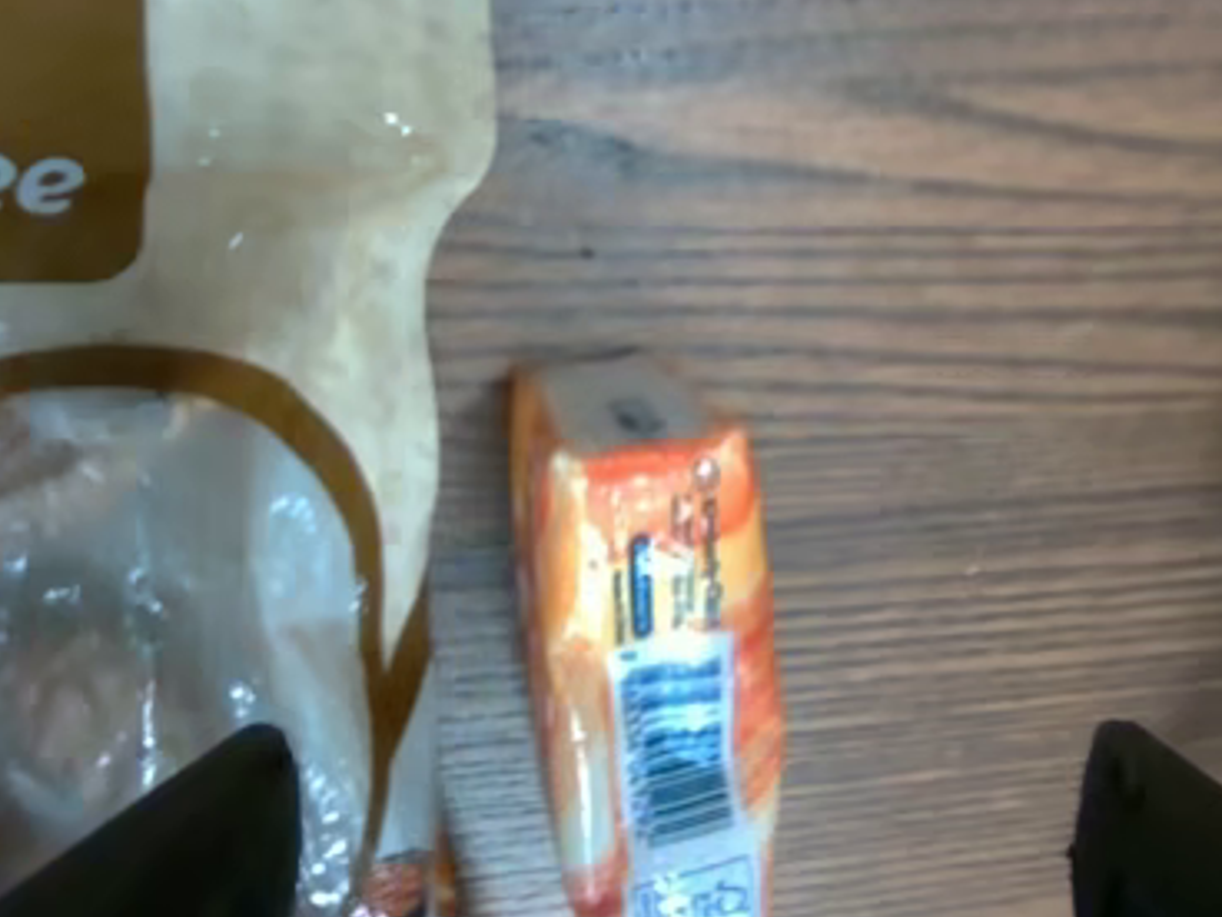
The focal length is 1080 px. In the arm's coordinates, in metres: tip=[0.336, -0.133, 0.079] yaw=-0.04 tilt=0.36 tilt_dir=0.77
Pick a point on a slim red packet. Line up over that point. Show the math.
Slim red packet: pixel (635, 466)
Where the gripper would land: (590, 631)
Error right in the picture ≈ 0.005 m
Error up in the picture ≈ 0.020 m
Picture right, in the arm's axes = (cos(yaw), sin(yaw)) = (cos(-0.04), sin(-0.04)) = (0.999, -0.040)
Picture up, in the arm's axes = (-sin(yaw), cos(yaw)) = (0.040, 0.999)
Move = error right · picture right + error up · picture up = 0.005 · (0.999, -0.040) + 0.020 · (0.040, 0.999) = (0.006, 0.020) m
New position = tip + move = (0.336, -0.133) + (0.006, 0.020) = (0.342, -0.113) m
Distance to move = √(0.006² + 0.020²) = 0.021 m
Lined up before the move (within 0.02 m)? 0.021 ≥ 0.02, so no
